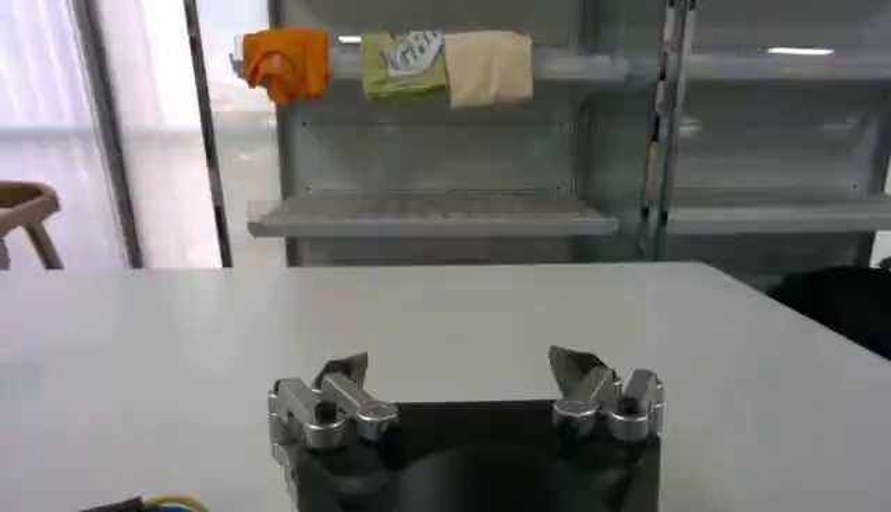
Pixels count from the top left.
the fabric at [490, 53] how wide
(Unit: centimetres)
18.6 centimetres.
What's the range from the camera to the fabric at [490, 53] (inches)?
39.9 inches.
